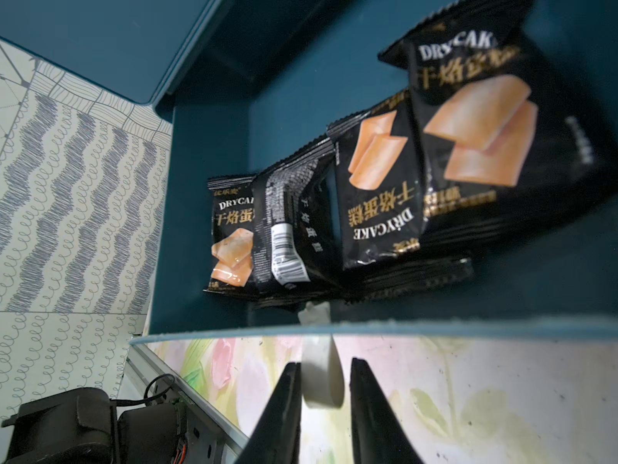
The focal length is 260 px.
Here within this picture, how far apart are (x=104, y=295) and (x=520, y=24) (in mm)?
688

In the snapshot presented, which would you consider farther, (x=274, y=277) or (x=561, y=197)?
(x=274, y=277)

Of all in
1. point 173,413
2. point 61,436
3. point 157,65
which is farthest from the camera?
point 173,413

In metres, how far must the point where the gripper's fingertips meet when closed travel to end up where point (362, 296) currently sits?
0.032

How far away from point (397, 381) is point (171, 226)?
0.167 meters

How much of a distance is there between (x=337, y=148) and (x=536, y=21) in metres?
0.082

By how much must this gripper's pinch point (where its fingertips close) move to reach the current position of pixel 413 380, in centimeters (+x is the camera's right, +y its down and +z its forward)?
(6.1, 3.9, 6.7)

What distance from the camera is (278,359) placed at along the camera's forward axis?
9.99 inches

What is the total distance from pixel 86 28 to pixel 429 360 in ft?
0.804

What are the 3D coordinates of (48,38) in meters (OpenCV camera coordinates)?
(-0.121, -0.084, 0.127)

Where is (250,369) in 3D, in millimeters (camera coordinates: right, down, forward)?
(-61, 135, 280)

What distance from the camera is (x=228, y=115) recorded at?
18.9cm

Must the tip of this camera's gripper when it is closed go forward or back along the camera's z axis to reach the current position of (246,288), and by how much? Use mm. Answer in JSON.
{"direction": "forward", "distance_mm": 43}

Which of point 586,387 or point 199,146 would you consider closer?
point 586,387

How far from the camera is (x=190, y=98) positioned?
0.175m

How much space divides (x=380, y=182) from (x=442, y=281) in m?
0.041

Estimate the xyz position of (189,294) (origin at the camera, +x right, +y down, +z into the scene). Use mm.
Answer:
(-66, 32, 149)

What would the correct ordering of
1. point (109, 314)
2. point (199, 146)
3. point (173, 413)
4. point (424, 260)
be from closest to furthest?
point (424, 260), point (199, 146), point (173, 413), point (109, 314)

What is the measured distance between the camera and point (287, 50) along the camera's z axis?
18.2cm

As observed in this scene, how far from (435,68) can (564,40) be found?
0.041 m

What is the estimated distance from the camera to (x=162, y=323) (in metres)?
0.139

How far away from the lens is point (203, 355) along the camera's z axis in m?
0.356

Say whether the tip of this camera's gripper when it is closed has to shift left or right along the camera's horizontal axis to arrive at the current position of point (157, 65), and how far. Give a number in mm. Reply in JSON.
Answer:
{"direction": "left", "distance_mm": 88}

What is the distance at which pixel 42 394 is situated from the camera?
1.588 ft

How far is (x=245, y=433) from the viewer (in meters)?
0.265

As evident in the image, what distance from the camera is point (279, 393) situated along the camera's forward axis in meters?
0.078

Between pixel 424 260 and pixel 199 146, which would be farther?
pixel 199 146
